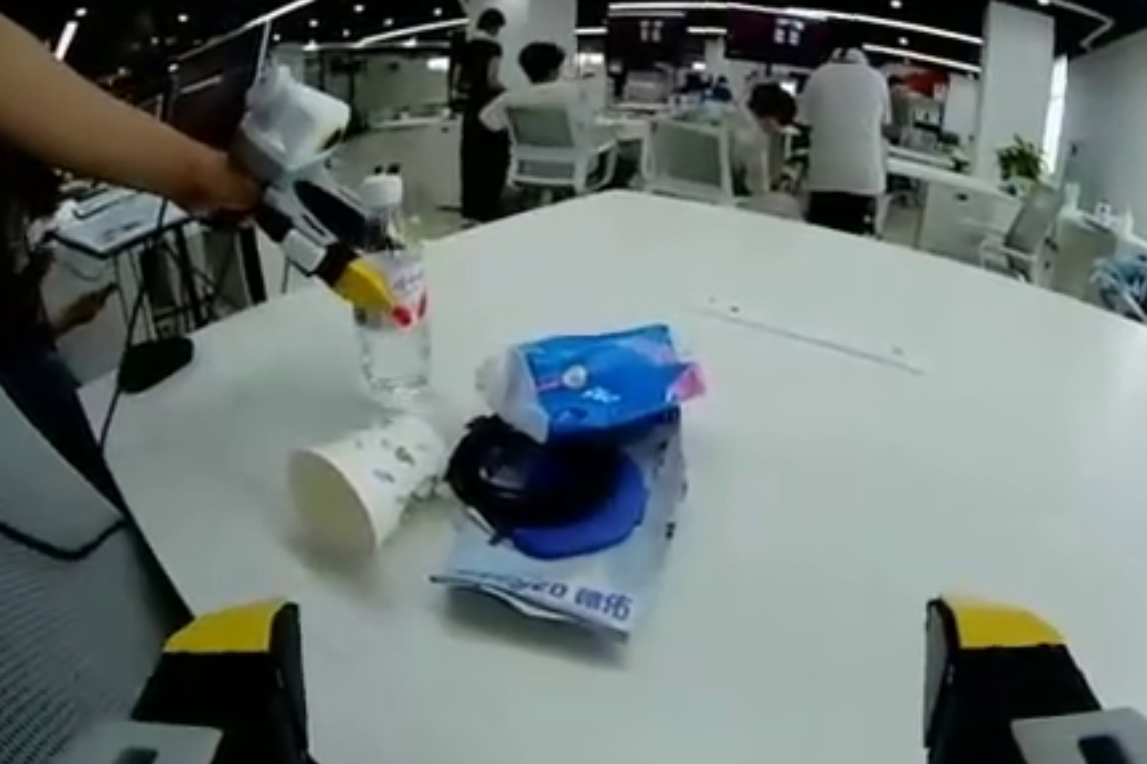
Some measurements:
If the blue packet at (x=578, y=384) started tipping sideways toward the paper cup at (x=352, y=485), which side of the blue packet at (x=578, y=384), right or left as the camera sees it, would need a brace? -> Left
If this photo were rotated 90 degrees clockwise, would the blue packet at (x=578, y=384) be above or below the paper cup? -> Below
